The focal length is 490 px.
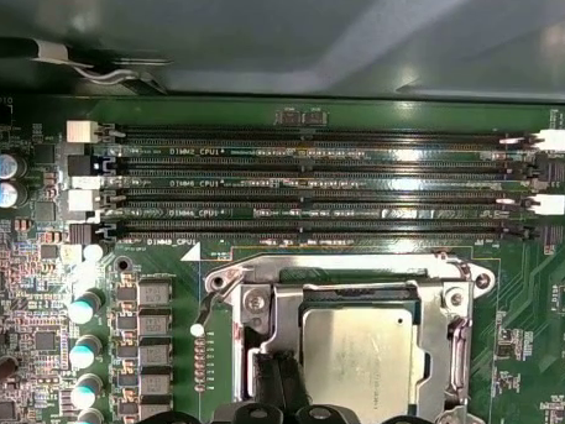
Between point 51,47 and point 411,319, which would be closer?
point 51,47

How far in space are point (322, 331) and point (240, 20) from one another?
10.8 cm

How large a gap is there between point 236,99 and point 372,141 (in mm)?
49

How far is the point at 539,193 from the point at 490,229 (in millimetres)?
20

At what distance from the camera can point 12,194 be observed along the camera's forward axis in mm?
150

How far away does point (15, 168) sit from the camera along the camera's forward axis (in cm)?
15.0

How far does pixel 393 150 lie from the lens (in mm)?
173

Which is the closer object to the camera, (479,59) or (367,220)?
(479,59)

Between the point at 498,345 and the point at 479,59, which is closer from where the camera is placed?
the point at 479,59

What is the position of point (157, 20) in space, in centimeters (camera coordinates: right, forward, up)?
(-2.6, 10.0, 4.0)

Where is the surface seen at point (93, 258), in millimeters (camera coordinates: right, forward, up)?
(-62, 156, -15)

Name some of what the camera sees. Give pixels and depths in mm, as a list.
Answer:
- metal-framed socket [240,299]: 167 mm
- cpu [361,347]: 171 mm
- green motherboard [31,276]: 162 mm

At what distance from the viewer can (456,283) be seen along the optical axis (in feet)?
0.58

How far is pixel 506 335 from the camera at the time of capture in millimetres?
187

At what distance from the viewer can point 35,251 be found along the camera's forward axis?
0.528 ft

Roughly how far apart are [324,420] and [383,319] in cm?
6.5

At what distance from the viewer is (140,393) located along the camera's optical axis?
16.4cm

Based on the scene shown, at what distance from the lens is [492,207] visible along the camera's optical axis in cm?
17.8
